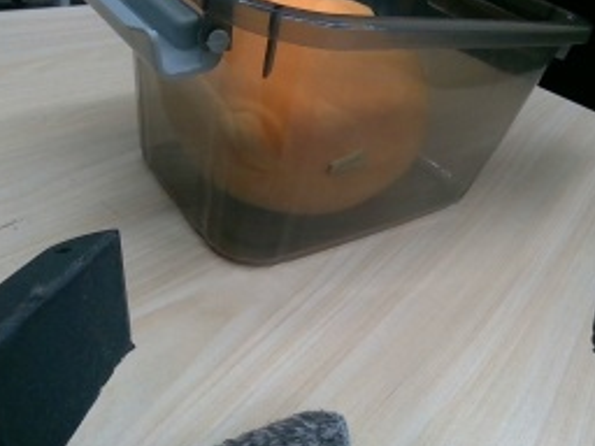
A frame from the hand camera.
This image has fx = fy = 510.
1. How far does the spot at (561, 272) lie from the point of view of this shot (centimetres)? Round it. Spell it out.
thirty centimetres
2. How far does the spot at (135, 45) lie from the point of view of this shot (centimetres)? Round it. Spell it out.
eighteen centimetres
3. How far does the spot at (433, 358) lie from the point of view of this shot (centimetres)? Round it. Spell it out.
twenty-three centimetres
